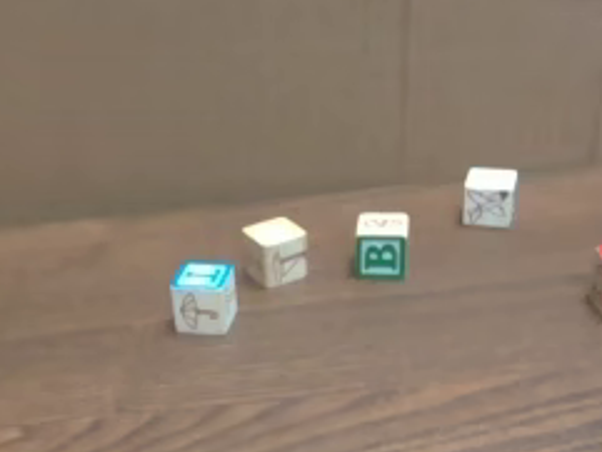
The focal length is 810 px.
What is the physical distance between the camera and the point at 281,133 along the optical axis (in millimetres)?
627

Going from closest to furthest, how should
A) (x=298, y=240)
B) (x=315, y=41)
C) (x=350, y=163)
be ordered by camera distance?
1. (x=298, y=240)
2. (x=315, y=41)
3. (x=350, y=163)

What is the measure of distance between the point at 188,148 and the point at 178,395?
0.27 metres

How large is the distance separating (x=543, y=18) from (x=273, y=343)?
32.6 cm

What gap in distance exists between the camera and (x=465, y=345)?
0.44 m

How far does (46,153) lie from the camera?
24.33 inches

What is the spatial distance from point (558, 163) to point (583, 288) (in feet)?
0.65

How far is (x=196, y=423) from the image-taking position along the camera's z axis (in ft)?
1.26

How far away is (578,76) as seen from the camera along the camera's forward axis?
0.64 metres

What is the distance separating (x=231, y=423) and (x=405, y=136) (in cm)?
32.1

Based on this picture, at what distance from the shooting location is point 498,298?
1.579ft

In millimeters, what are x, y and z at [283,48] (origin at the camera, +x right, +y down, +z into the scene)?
(-15, -126, 602)

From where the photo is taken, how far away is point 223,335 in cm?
45.5

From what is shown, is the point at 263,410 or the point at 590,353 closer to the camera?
the point at 263,410

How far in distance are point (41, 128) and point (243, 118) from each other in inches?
6.05

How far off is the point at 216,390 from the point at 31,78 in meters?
0.31

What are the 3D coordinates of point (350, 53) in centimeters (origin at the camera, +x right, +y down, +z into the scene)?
(3.4, -12.2, 60.9)

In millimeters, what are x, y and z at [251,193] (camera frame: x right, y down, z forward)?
(-41, -24, 644)

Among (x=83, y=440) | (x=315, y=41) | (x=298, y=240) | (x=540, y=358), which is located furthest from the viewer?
(x=315, y=41)

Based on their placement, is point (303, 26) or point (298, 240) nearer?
point (298, 240)

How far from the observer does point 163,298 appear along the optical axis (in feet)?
1.64

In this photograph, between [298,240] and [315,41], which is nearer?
[298,240]

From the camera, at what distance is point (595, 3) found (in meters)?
0.62
